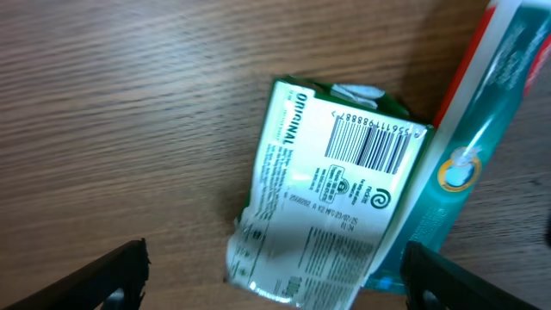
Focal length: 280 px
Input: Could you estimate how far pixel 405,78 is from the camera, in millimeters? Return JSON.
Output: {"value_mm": 110}
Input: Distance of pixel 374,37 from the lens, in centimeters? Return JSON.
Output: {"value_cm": 10.8}
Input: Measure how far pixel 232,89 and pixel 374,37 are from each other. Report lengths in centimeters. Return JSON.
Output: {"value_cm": 6.1}
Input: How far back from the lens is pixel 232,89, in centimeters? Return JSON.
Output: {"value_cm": 12.1}
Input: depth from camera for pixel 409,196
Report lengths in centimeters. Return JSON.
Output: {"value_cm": 10.9}
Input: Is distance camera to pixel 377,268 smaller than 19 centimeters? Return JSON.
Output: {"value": true}
